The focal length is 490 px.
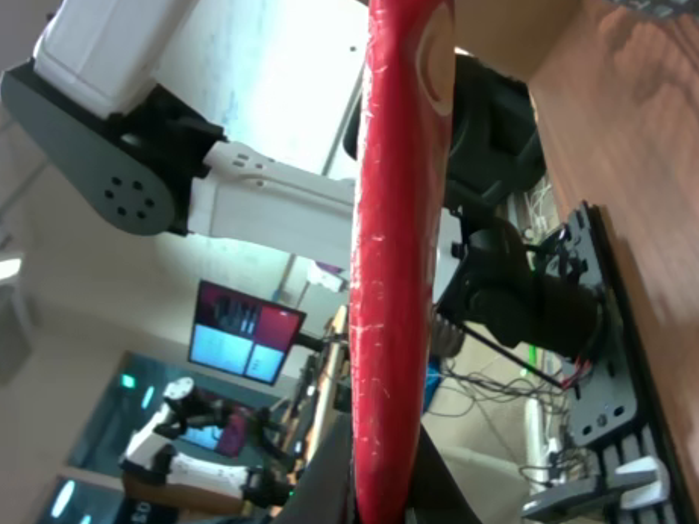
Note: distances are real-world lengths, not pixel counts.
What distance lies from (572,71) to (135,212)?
61.2cm

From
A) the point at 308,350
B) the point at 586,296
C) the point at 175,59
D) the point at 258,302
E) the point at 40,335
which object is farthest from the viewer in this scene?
the point at 40,335

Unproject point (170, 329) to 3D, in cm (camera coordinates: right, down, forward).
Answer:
(-126.2, 48.0, 357.6)

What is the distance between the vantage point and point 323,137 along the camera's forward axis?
287.3cm

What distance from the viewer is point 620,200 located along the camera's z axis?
1.524 ft

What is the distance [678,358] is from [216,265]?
121.55 inches

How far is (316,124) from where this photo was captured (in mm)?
2828

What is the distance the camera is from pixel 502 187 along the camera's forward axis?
1661 mm

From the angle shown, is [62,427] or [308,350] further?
[62,427]

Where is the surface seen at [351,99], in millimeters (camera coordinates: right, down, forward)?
(15, -891, 2682)

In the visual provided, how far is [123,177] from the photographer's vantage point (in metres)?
0.32

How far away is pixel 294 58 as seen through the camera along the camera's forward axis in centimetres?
259.1

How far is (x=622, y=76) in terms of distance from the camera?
1.758 ft

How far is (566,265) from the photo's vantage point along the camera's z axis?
18.41 inches

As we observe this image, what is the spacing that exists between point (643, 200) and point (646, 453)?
0.23 m

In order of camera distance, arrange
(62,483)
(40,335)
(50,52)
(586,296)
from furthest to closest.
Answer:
(40,335), (62,483), (586,296), (50,52)

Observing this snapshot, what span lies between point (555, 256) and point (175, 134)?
372mm

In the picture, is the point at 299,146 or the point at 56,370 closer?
the point at 299,146

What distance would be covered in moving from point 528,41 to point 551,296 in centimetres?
55.8

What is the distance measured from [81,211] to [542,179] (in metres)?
2.67

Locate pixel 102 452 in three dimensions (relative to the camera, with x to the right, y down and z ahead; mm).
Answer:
(-1590, 1231, 3268)

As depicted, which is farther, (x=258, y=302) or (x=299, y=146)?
(x=299, y=146)

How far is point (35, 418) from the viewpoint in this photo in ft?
10.56
